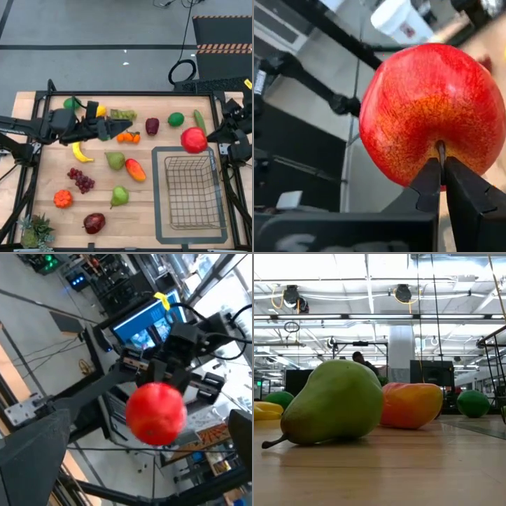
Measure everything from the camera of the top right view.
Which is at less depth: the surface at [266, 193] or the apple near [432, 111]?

The apple near [432, 111], it seems.

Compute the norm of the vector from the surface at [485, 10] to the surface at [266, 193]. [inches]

The distance is about 82.5 in.

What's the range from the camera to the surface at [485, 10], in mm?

Roughly 683 mm.

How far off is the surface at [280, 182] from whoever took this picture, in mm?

2183 mm, roughly.

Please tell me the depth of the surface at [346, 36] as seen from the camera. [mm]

The depth is 737 mm.

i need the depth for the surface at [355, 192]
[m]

Estimated at 2.368 m.

